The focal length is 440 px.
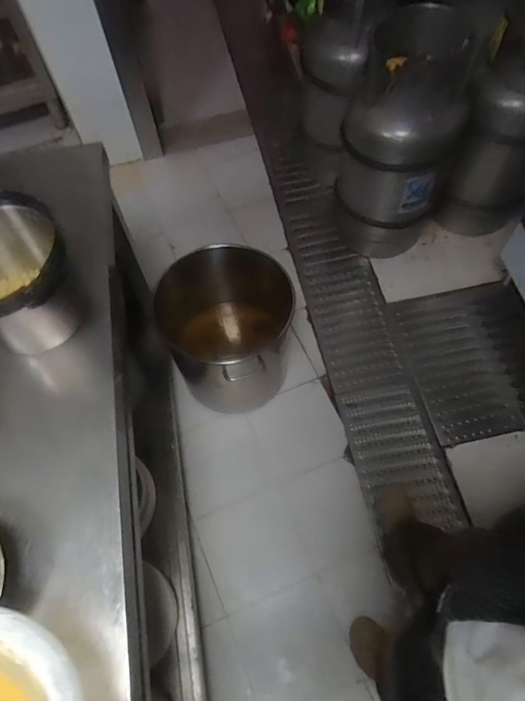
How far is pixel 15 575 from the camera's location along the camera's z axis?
565 millimetres

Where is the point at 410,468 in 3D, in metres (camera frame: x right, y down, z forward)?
(0.457, 0.372, 1.325)

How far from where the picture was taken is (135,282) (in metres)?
1.262

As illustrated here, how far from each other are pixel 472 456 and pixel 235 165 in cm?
140.0

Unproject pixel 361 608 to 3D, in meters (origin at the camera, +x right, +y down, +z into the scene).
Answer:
(0.291, 0.761, 1.199)

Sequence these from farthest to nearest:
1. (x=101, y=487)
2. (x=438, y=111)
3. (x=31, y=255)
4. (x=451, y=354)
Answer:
(x=451, y=354), (x=438, y=111), (x=31, y=255), (x=101, y=487)

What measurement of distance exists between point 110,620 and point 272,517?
2.581ft

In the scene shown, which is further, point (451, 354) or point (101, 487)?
point (451, 354)

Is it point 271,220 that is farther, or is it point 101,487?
point 271,220

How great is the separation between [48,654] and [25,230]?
0.620 metres

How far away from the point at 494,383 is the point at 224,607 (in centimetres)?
107.2

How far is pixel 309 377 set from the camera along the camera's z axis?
1.515m

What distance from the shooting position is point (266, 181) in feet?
6.202

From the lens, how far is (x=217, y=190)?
6.113 ft

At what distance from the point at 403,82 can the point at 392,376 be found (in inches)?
31.73

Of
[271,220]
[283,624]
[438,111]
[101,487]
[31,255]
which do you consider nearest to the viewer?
[101,487]

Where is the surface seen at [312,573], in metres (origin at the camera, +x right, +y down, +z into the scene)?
(0.151, 0.674, 1.240)

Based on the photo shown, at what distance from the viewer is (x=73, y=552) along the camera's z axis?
59.3 cm

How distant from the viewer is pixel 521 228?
1.244m

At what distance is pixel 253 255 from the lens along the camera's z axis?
1287 mm

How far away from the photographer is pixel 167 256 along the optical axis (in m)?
1.799

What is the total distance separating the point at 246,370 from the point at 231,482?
389 mm

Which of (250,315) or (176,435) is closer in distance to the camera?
(176,435)
